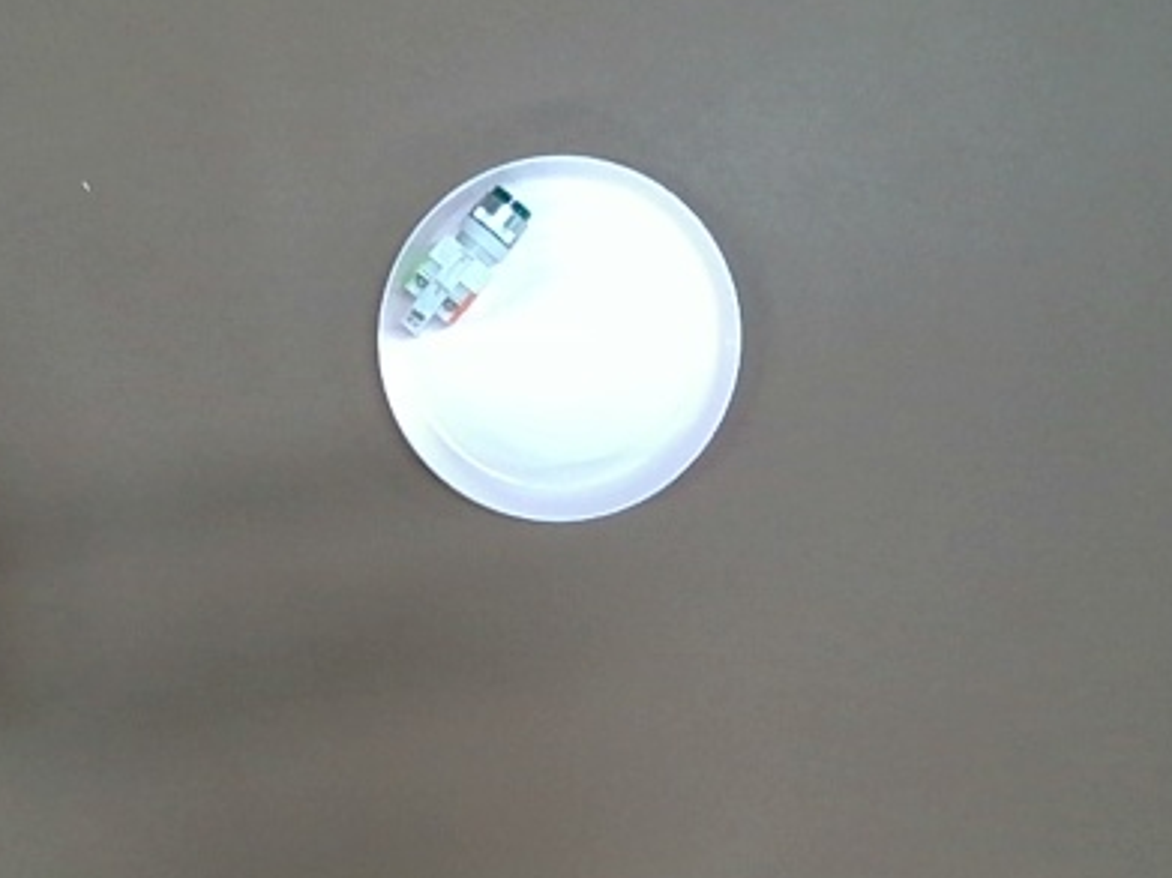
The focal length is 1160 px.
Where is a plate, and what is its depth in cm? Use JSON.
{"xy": [568, 397], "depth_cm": 60.6}
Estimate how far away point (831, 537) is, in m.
0.62
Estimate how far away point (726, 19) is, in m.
0.57
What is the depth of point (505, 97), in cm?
58.4
